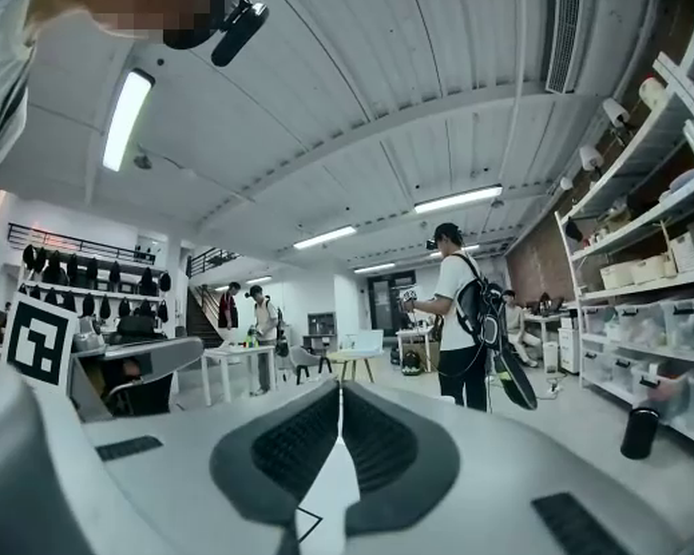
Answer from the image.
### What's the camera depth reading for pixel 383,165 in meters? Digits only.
2.37

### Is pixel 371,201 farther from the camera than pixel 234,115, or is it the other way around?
pixel 371,201

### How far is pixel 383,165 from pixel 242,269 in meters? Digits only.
4.04

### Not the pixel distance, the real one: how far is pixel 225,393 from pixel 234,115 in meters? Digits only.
2.92

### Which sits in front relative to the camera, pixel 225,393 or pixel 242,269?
pixel 225,393

